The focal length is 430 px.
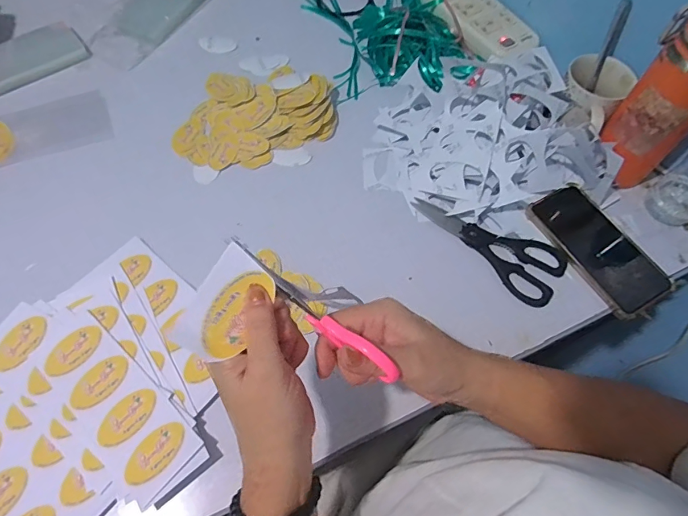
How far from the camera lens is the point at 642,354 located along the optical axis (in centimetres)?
75.8

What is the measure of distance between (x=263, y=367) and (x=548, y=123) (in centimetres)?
48.8

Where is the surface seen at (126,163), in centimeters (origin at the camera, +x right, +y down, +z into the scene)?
(-30.3, -13.1, 58.3)

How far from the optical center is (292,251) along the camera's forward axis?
0.525 meters

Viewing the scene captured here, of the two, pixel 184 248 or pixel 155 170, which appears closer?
pixel 184 248

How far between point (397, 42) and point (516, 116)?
0.804 feet

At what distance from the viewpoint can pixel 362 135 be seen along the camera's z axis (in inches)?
24.20

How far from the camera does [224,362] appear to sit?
271mm

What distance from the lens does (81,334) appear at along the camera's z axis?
1.517 feet

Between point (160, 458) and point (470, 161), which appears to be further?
point (470, 161)

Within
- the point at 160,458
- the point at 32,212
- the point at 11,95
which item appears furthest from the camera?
the point at 11,95

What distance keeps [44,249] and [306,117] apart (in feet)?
1.256

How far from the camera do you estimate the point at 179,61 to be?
2.241 feet

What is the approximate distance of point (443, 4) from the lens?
2.334ft

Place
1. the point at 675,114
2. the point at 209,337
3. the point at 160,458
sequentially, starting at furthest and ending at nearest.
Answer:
the point at 675,114, the point at 160,458, the point at 209,337

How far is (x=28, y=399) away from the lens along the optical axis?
43.3cm

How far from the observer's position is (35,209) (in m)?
0.547

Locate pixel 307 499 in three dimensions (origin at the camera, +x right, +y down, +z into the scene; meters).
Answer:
(-0.025, 0.165, 0.293)

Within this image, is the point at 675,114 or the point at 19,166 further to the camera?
the point at 19,166

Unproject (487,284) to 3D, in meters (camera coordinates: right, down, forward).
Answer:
(0.168, 0.031, 0.510)

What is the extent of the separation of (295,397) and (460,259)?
31.7 centimetres

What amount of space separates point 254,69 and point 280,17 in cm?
14.4

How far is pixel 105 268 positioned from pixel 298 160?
0.921 ft
